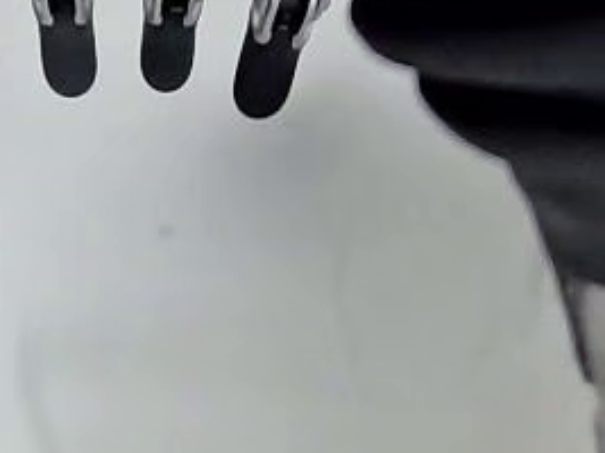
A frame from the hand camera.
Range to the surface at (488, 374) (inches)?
4.7 inches

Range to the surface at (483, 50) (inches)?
2.3 inches

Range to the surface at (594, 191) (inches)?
2.6 inches

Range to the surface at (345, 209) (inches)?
5.6 inches

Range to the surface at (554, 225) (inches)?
3.0 inches

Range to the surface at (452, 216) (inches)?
5.0 inches

